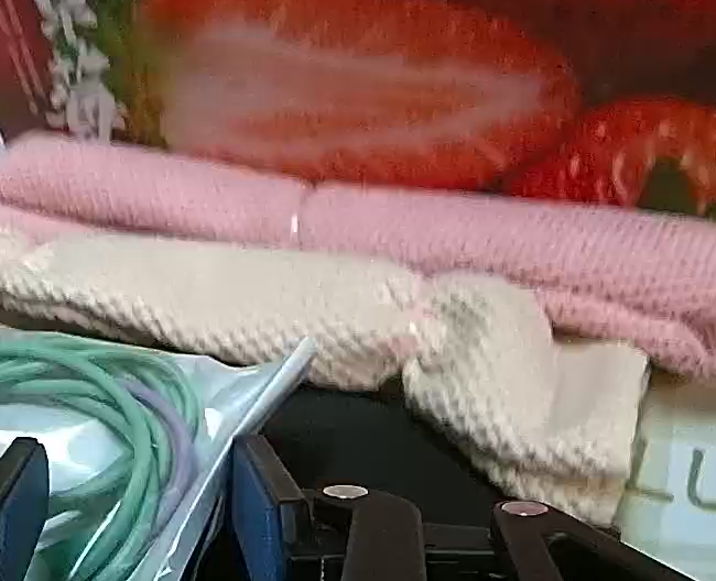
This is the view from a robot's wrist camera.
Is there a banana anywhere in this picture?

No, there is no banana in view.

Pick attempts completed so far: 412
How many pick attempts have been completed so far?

So far, 412 pick attempts have been completed.

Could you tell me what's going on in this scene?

A pink textured fabric roll and a cream textured fabric piece lie in front of a surface printed with large red strawberries. At the lower left, a clear plastic bag holds coiled green and purple cords, and dark gripper parts with blue pads reach in along the bottom edge.

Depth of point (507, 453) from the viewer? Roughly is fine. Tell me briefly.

About 0.20 metres.

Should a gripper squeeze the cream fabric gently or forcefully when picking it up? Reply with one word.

Gently

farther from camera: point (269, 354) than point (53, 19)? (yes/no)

no

